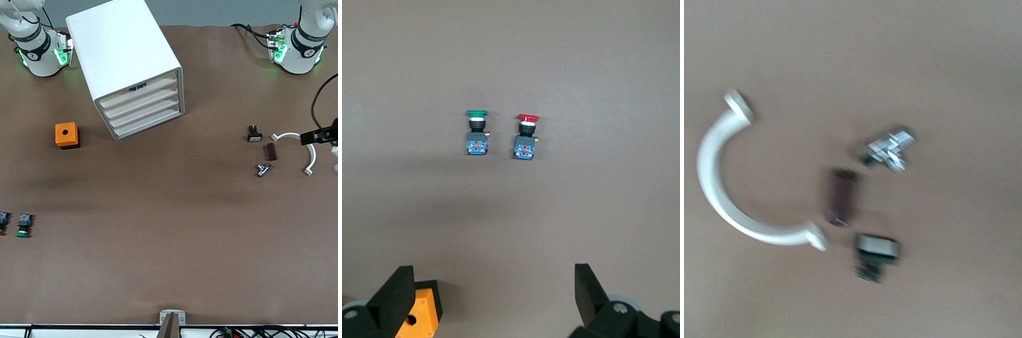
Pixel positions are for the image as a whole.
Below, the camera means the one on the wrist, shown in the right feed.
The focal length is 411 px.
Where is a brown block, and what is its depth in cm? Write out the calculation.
Position in the image: (841, 195)
Endpoints: (837, 225), (846, 169)
Apparent size = √((846 - 837)² + (225 - 169)²) = 57 px
Actual size ≈ 6.7 cm
Depth = focal length × actual size / apparent size = 411 × 6.7 / 57 = 48.3 cm
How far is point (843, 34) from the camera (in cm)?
40.1
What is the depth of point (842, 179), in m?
0.46
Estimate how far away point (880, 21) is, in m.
0.40
